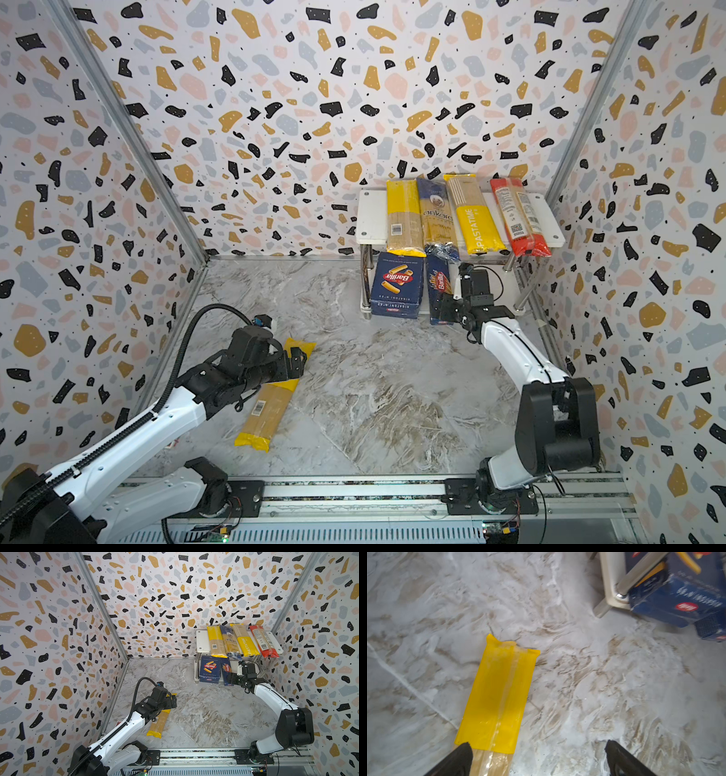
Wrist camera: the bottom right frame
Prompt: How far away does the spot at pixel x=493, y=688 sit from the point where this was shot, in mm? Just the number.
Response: 195

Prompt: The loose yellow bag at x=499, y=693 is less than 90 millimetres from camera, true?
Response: No.

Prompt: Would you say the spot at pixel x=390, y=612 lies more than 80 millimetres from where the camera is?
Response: Yes.

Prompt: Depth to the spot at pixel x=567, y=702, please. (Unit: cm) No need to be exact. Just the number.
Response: 25

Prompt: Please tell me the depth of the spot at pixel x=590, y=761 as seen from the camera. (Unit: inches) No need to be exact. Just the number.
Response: 9

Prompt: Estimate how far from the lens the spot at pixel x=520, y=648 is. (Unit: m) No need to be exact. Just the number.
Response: 0.23

